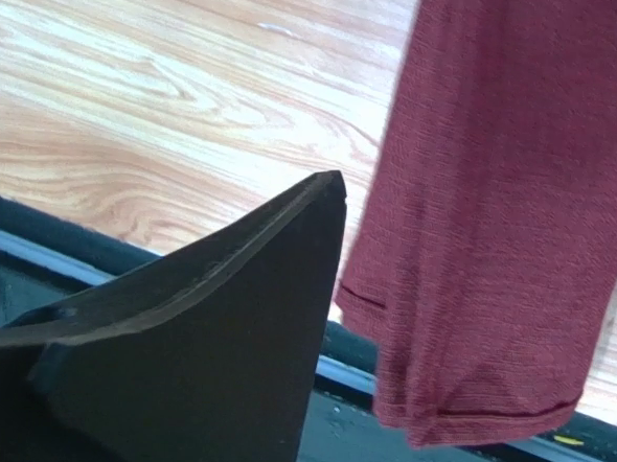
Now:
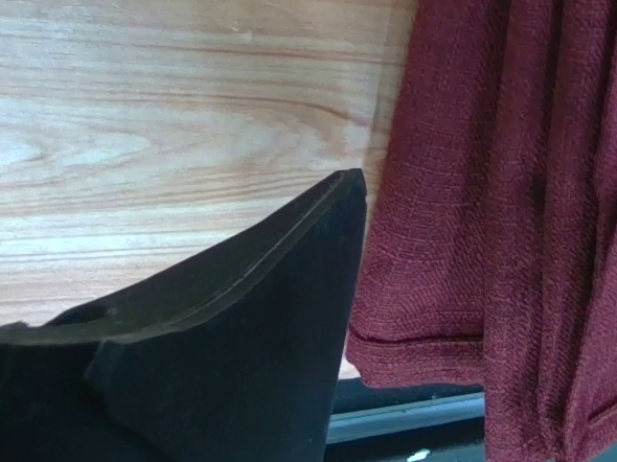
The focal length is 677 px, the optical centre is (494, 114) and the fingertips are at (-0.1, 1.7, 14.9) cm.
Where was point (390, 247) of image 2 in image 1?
[365, 227]
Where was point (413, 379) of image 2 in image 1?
[369, 336]
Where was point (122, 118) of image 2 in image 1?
[254, 100]
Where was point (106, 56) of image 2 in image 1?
[251, 64]
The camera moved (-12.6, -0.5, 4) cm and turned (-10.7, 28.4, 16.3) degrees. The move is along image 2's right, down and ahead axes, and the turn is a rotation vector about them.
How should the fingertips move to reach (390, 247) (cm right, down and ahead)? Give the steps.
In image 1: (365, 227)
Lens distortion: small
With the camera's turn undone = (365, 227) rotated by (10.7, -28.4, -16.3) degrees = (-14, 205)
Parallax in x = -14 - 390 = -404 px
Pixels from centre = -14 - 494 = -508 px
Depth = (focal length * move right - pixels from centre * move ahead) / parallax = (677 * (-12.6) - (-508) * 4) / (-404) = (-8530.2 - (-2032)) / (-404) = -6498.2 / (-404) = 16.1 cm
Right of the camera = (x - centre x) * depth / focal length = (390 - 494) * 16.1 / 677 = -2.5 cm
Down from the camera = (y - centre y) * depth / focal length = (247 - 114) * 16.1 / 677 = 3.2 cm
Offset = (right, down, depth) - fingertips = (-2.5, 3.2, 16.1) - (-0.1, 1.7, 14.9) = (-2.4, 1.5, 1.2) cm
Between the fingers? maybe
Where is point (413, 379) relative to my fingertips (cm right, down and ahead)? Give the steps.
In image 1: (369, 336)
Lens distortion: small
With the camera's turn undone = (369, 336) rotated by (10.7, -28.4, -16.3) degrees = (43, 318)
Parallax in x = 43 - 413 = -370 px
Pixels from centre = 43 - 494 = -451 px
Depth = (focal length * move right - pixels from centre * move ahead) / parallax = (677 * (-12.6) - (-451) * 4) / (-370) = (-8530.2 - (-1804)) / (-370) = -6726.2 / (-370) = 18.2 cm
Right of the camera = (x - centre x) * depth / focal length = (413 - 494) * 18.2 / 677 = -2.2 cm
Down from the camera = (y - centre y) * depth / focal length = (379 - 114) * 18.2 / 677 = 7.1 cm
Offset = (right, down, depth) - fingertips = (-2.2, 7.1, 18.2) - (-0.1, 1.7, 14.9) = (-2.1, 5.4, 3.3) cm
Between the fingers? no
